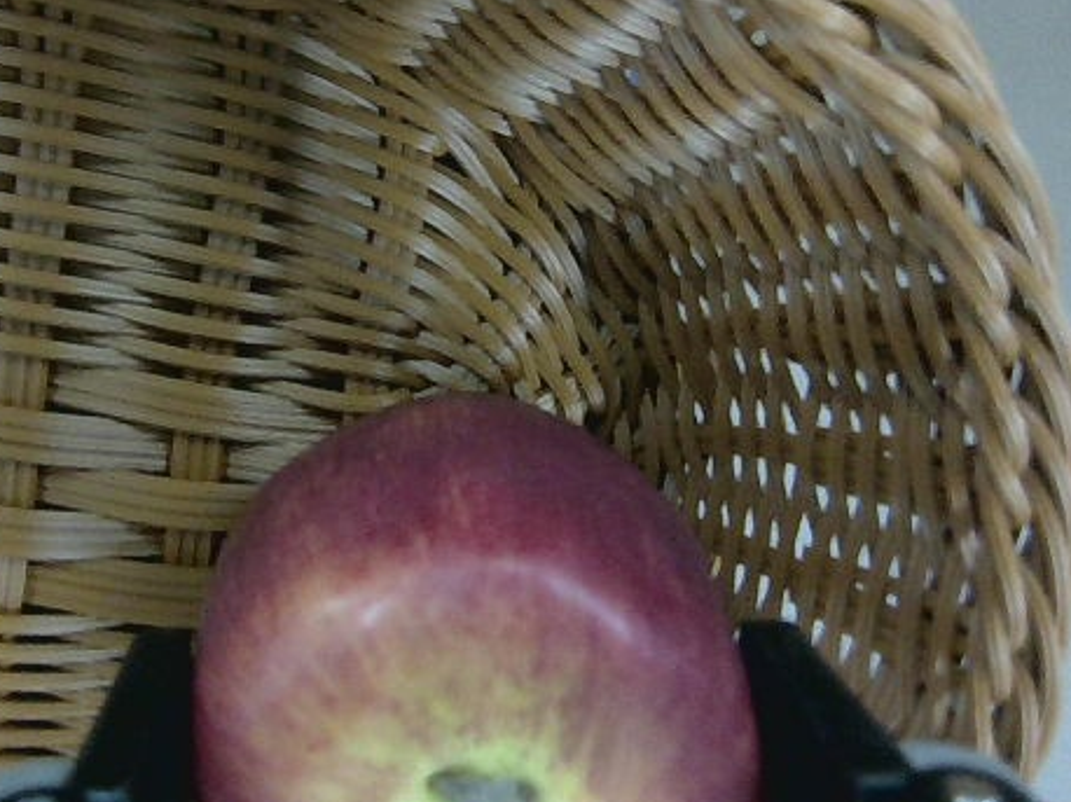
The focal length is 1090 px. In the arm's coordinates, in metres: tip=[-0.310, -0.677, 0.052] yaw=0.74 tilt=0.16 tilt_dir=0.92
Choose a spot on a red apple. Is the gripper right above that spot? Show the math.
Red apple: at (468, 604)
Going straight down, the gripper lands at: (461, 667)
Error right in the picture: about -0.005 m
Error up in the picture: about 0.022 m
Picture right, in the arm's axes = (cos(yaw), sin(yaw)) = (cos(0.74), sin(0.74)) = (0.738, 0.674)
Picture up, in the arm's axes = (-sin(yaw), cos(yaw)) = (-0.674, 0.738)
Move = error right * picture right + error up * picture up = -0.005 * (0.738, 0.674) + 0.022 * (-0.674, 0.738) = (-0.019, 0.013) m
New position = tip + move = (-0.310, -0.677) + (-0.019, 0.013) = (-0.329, -0.664) m
Distance to move = sqrt((-0.019)^2 + 0.013^2) = 0.023 m
Lined up (within 0.02 m)? 0.023 >= 0.02, so no
